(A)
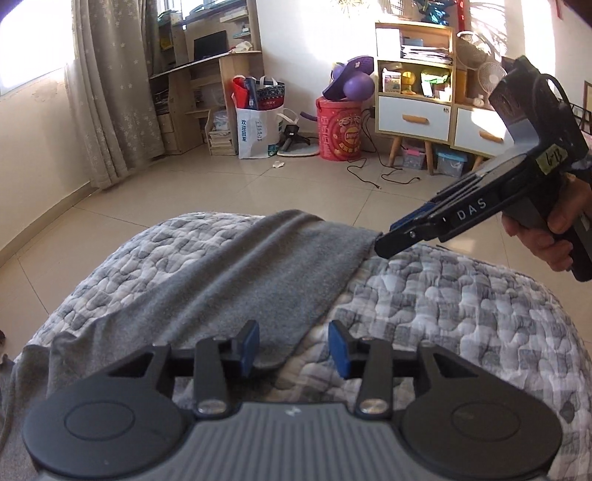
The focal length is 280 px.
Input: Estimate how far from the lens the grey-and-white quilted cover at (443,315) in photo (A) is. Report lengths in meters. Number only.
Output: 0.17
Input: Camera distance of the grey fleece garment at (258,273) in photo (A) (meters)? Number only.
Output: 0.22
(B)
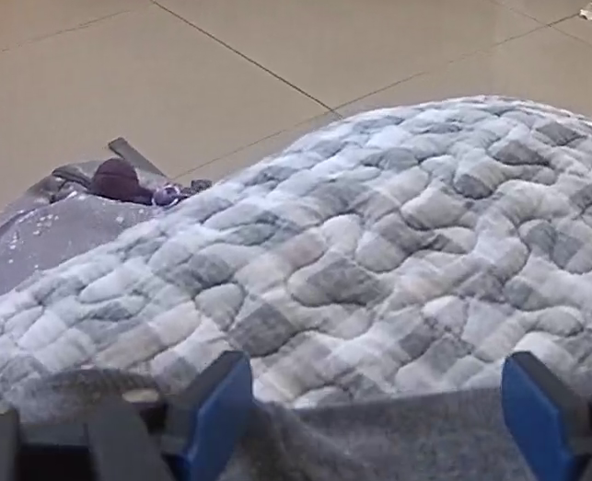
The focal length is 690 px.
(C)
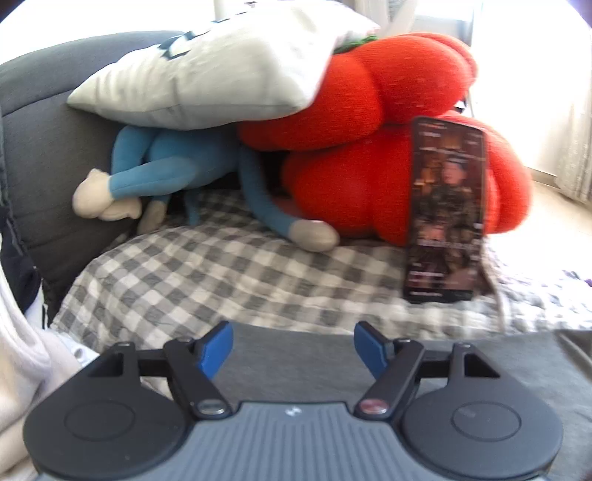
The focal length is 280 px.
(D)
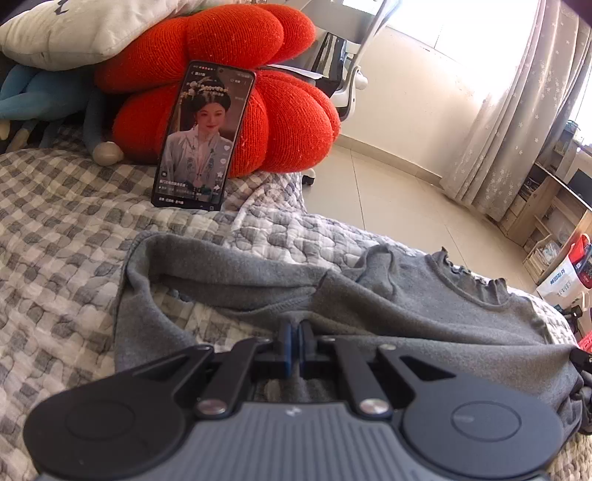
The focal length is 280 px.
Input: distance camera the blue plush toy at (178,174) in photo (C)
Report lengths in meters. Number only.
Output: 0.28
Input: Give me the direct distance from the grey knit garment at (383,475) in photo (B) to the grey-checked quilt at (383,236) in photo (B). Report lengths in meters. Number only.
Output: 0.09
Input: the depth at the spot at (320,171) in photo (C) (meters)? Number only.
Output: 0.29
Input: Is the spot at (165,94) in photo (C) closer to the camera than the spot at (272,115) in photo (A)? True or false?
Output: True
